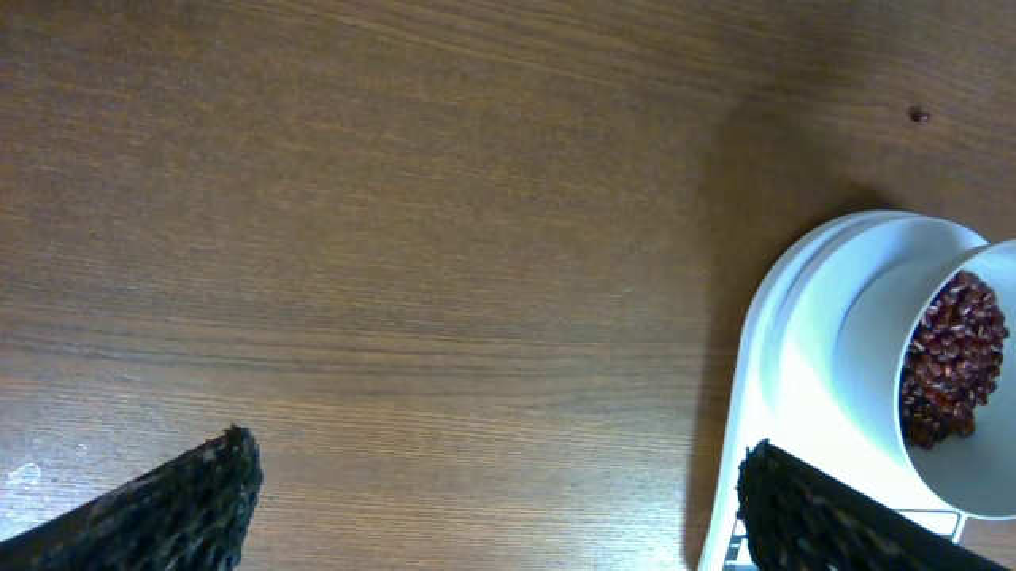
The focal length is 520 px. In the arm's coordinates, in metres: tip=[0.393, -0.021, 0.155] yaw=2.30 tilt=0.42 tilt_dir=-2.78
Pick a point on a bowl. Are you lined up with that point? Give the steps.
Bowl: pixel (964, 468)
Going straight down, the gripper lands at: (455, 332)
Gap right in the image ≈ 0.239 m
Gap up in the image ≈ -0.061 m
Image right, in the arm's axes = (cos(yaw), sin(yaw)) = (cos(2.30), sin(2.30)) = (-0.666, 0.746)
Image up, in the arm's axes = (-sin(yaw), cos(yaw)) = (-0.746, -0.666)
Move = gap right × image right + gap up × image up = 0.239 × (-0.666, 0.746) + (-0.061) × (-0.746, -0.666) = (-0.114, 0.219) m
New position = tip + move = (0.393, -0.021) + (-0.114, 0.219) = (0.279, 0.198) m
Distance to move = √((-0.114)² + 0.219²) = 0.247 m
Lined up (within 0.02 m)? 0.247 ≥ 0.02, so no
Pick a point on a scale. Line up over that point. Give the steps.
Scale: pixel (785, 410)
Going straight down, the gripper lands at: (455, 332)
Gap right in the image ≈ 0.161 m
Gap up in the image ≈ -0.036 m
Image right, in the arm's axes = (cos(yaw), sin(yaw)) = (cos(2.30), sin(2.30)) = (-0.666, 0.746)
Image up, in the arm's axes = (-sin(yaw), cos(yaw)) = (-0.746, -0.666)
Move = gap right × image right + gap up × image up = 0.161 × (-0.666, 0.746) + (-0.036) × (-0.746, -0.666) = (-0.080, 0.144) m
New position = tip + move = (0.393, -0.021) + (-0.080, 0.144) = (0.313, 0.123) m
Distance to move = √((-0.080)² + 0.144²) = 0.165 m
Lined up before moving (within 0.02 m)? 0.165 ≥ 0.02, so no
